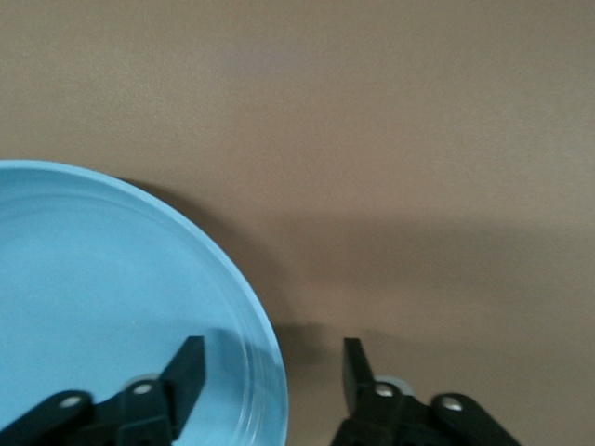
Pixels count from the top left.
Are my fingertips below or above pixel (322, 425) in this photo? Above
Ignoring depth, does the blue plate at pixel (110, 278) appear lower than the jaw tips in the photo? No
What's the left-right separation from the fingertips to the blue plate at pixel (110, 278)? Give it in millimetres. Left: 76 millimetres
